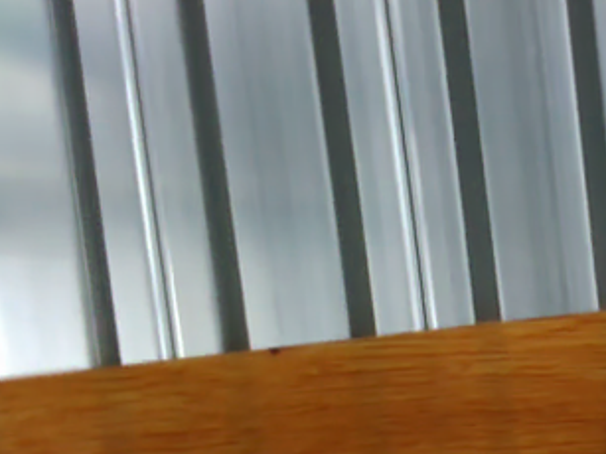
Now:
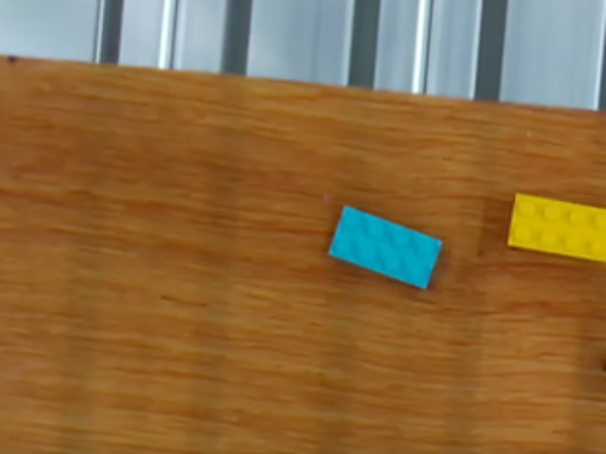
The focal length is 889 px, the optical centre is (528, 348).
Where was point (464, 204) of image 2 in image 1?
out of view
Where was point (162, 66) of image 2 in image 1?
[419, 328]
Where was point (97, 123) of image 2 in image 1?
[369, 395]
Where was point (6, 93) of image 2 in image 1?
[275, 384]
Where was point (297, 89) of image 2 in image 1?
[552, 322]
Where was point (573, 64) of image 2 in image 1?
out of view
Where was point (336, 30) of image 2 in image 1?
[578, 256]
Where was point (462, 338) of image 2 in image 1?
out of view
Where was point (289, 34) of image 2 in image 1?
[534, 270]
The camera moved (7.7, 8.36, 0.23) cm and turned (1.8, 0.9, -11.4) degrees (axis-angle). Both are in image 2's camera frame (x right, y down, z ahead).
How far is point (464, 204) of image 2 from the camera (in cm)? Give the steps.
Same point in image 1: out of view, so can't triangulate
Depth by eye ≈ 28.4 cm
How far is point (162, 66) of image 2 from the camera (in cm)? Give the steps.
Same point in image 1: (419, 328)
Lens distortion: small
With the camera's turn undone = (419, 328) rotated by (-1.8, -0.9, 11.4) degrees = (408, 333)
Shift in y = 333 - 66 = 267 px
Pixels from centre = 333 - 348 = -15 px
Depth = (focal length · move down - pixels from centre · move ahead) / shift = (889 · 8.36 - (-15) · 0.23) / 267 = (7432.04 - (-3.45)) / 267 = 7435.49 / 267 = 27.8 cm
